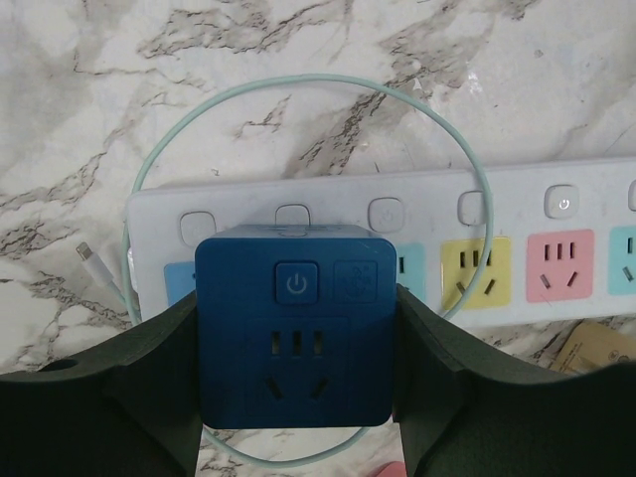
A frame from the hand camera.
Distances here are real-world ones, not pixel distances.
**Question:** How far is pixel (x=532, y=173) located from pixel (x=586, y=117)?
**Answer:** about 6.0cm

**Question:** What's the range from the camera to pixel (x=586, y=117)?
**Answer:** about 20.7cm

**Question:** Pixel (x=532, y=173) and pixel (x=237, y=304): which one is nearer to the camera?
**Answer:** pixel (x=237, y=304)

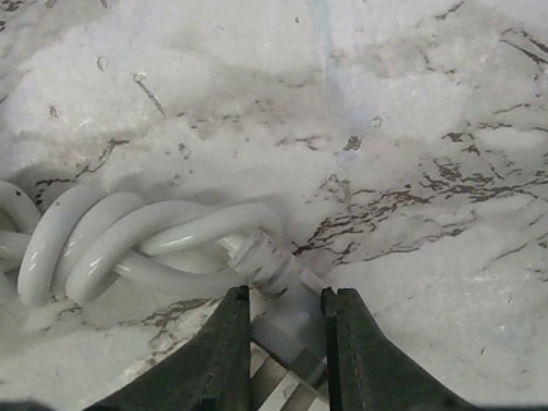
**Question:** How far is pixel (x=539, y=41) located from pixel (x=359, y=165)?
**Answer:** about 5.8cm

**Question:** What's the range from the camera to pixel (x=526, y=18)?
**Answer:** about 15.0cm

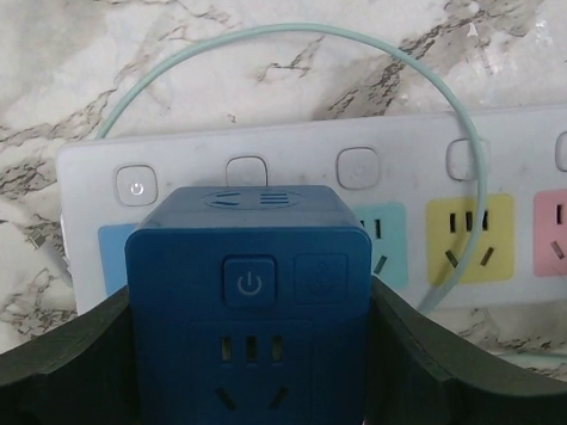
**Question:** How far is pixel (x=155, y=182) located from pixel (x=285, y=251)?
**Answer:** about 9.4cm

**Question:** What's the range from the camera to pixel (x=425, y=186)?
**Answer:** about 18.8cm

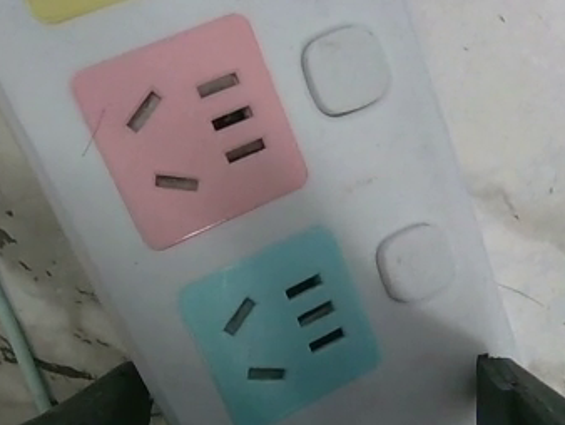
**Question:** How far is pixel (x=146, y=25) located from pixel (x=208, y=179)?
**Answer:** about 2.8cm

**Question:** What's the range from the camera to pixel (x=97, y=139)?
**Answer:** about 11.8cm

